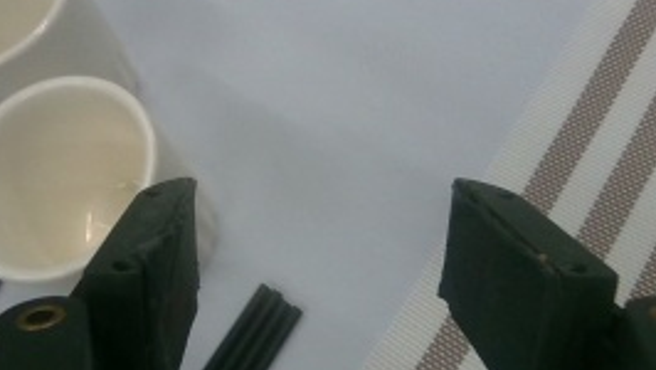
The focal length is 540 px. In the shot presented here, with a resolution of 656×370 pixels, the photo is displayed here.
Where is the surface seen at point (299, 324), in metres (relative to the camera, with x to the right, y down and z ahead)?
(-0.011, 0.050, 0.193)

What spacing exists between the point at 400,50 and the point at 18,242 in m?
0.165

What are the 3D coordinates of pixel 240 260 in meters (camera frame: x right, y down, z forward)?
(-0.034, 0.029, 0.202)

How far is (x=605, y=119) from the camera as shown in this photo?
0.214 metres

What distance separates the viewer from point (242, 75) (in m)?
0.233

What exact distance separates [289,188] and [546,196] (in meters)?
0.095

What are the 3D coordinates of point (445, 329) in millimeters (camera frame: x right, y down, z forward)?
(40, 50, 189)

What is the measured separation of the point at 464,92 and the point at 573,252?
15.4cm

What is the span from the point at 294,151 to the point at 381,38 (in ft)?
0.210

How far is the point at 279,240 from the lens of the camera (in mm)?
204

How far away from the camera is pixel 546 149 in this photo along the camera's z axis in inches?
8.30

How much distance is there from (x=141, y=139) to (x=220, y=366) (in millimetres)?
84

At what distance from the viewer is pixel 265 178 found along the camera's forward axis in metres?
0.214

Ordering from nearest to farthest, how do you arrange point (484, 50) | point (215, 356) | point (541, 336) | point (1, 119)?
point (541, 336), point (1, 119), point (215, 356), point (484, 50)

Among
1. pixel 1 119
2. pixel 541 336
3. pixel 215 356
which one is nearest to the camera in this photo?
pixel 541 336

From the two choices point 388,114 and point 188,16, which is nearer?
point 388,114

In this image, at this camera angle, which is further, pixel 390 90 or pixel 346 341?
pixel 390 90

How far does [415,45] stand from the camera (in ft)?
0.760

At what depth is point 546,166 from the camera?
208 mm

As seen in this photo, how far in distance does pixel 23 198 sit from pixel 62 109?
0.032 m

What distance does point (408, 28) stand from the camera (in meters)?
0.235

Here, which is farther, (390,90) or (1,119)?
(390,90)

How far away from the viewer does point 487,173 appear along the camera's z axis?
20.9 centimetres
